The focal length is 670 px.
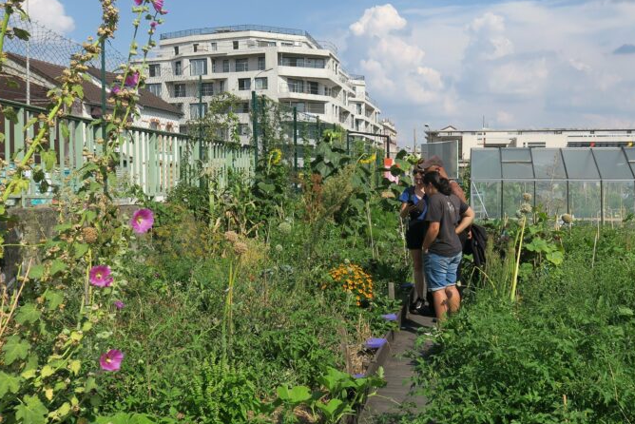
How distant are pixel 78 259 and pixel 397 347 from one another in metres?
3.70

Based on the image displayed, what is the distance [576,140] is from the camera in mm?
69970

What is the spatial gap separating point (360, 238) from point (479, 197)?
4.60m

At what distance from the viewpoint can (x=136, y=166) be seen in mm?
9677

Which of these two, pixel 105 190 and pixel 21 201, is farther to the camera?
pixel 21 201

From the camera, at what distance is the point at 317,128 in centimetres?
1524

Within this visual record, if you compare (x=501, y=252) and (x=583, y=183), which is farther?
(x=583, y=183)

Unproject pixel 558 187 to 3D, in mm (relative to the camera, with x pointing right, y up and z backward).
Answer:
(4765, 480, -12991)

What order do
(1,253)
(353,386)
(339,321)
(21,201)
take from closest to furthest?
(1,253)
(353,386)
(339,321)
(21,201)

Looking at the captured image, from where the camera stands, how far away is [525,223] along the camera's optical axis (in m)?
6.85

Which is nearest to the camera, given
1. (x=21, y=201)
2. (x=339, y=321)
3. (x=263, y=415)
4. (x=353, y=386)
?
(x=263, y=415)

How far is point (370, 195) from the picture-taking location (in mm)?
9976

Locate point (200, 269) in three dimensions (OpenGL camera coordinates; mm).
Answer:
(-1070, -529, -6189)

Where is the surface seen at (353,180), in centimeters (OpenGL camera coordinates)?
(53, 46, -982)

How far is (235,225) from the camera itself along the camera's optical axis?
362 inches

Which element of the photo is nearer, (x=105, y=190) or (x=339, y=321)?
(x=105, y=190)

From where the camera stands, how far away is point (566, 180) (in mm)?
12933

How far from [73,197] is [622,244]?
6770 millimetres

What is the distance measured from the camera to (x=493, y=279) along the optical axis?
6.31 meters

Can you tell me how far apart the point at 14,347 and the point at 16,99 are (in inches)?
236

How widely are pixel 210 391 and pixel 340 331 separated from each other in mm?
1768

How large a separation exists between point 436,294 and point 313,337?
2143mm

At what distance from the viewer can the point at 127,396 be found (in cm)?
346
